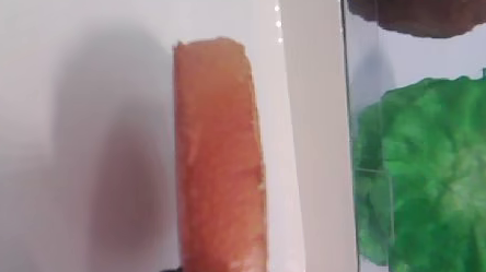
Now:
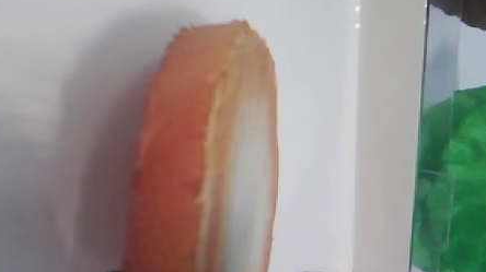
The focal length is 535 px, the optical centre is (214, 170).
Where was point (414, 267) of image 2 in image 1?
[365, 262]
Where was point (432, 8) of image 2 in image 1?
[350, 15]
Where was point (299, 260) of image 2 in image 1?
hidden
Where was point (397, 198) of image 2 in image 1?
[339, 197]
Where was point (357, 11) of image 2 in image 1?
[279, 24]
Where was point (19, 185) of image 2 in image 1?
out of view
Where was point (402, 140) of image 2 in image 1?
[336, 142]
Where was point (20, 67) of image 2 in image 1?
out of view
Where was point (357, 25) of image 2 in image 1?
[281, 37]
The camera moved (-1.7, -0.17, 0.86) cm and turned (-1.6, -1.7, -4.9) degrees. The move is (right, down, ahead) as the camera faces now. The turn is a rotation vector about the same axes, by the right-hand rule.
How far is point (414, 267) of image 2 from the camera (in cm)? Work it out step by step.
In image 1: (365, 262)
Lens distortion: small
Corrected for the turn = (365, 262) rotated by (1.6, 1.7, 4.9) degrees = (374, 261)
Disparity in x = 374 - 414 = -40 px
Pixels from centre = 374 - 214 = 160 px
Depth = (focal length · move right - pixels from centre · move ahead) / disparity = (535 · (-1.7) - 160 · 0.86) / (-40) = (-909.5 - 137.6) / (-40) = -1047.1 / (-40) = 26.2 cm
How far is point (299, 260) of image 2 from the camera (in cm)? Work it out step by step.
In image 1: hidden, so can't triangulate
Depth ≈ 22.4 cm
